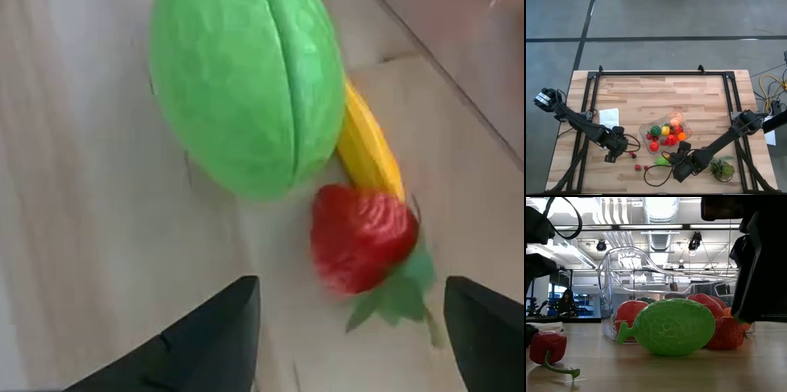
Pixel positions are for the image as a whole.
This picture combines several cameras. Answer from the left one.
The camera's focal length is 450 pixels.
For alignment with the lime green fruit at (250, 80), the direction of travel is left.
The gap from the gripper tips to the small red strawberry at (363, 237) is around 0.6 in.
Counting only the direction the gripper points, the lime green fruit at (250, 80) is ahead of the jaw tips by 0.4 in.
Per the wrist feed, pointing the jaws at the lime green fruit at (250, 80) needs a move up.
